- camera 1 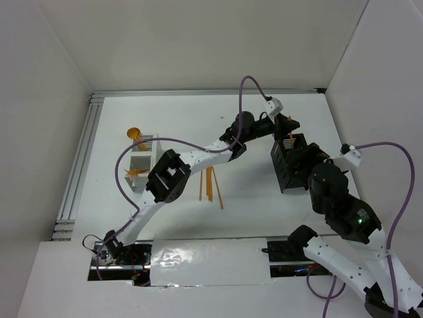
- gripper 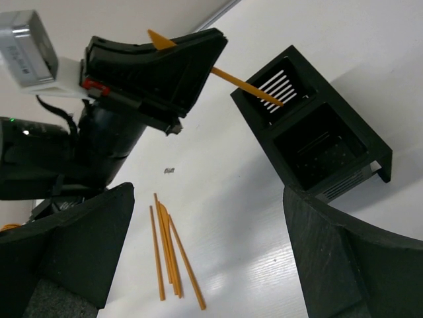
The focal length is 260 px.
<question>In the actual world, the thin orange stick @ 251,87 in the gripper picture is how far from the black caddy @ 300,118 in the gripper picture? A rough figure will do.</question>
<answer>~3 inches</answer>
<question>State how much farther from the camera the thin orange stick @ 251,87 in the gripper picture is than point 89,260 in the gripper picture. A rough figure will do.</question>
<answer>~9 inches</answer>
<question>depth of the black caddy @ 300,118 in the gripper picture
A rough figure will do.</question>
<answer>~12 inches</answer>
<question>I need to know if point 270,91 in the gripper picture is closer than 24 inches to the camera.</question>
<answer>yes</answer>
